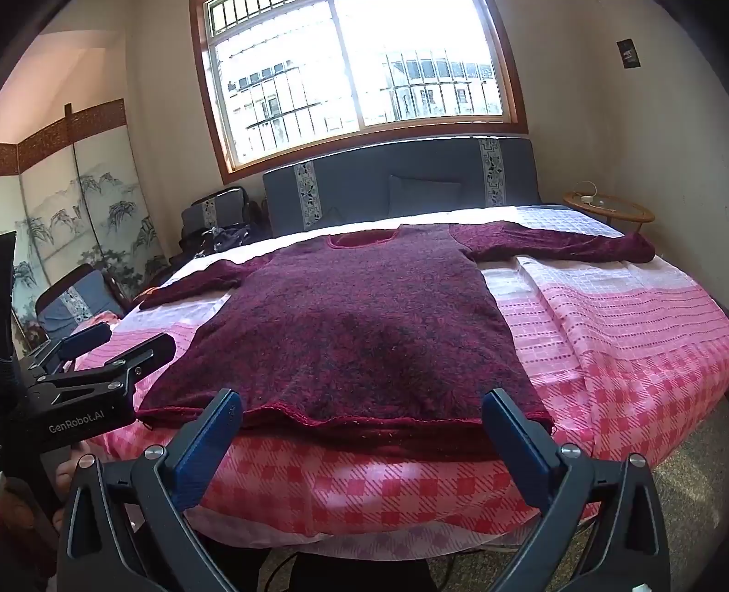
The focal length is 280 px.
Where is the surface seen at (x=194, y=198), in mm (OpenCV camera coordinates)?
(-1232, -729, 1716)

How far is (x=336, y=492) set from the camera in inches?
6.19

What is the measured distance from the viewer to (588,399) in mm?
162

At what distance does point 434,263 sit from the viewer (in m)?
0.406

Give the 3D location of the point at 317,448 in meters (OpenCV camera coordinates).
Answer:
(-0.035, 0.111, 0.185)

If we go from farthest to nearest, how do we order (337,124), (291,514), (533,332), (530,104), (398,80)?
1. (337,124)
2. (398,80)
3. (530,104)
4. (533,332)
5. (291,514)

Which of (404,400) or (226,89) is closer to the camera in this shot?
(404,400)

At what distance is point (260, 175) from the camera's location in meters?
1.637

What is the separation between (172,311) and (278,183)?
117.5cm

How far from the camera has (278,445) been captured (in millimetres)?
192

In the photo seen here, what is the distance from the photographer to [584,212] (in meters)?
0.959

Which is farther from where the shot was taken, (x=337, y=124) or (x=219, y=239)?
(x=337, y=124)

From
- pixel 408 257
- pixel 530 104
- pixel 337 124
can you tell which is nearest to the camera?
pixel 408 257

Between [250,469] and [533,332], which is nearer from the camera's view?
[250,469]

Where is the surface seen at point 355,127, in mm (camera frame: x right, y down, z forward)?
(-51, -1065, 1573)

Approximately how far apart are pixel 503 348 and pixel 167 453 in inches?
9.67

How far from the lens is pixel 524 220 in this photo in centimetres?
58.4

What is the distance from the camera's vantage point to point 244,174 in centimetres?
164.8

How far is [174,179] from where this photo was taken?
1.629 meters

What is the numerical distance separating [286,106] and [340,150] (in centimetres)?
61.7

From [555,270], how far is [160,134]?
7.890ft

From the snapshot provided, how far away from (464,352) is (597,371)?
0.121 m

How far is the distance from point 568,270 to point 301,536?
46.7cm
